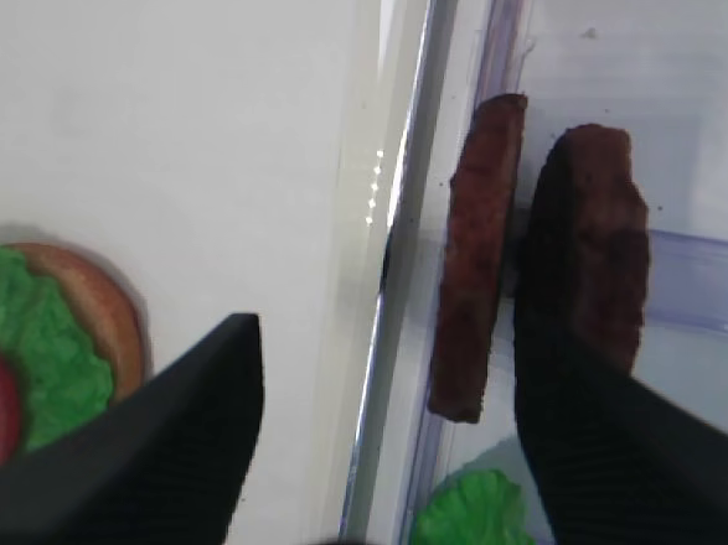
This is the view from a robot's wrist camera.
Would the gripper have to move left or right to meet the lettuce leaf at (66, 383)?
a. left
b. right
a
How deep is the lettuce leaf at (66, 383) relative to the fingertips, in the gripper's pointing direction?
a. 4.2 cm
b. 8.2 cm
b
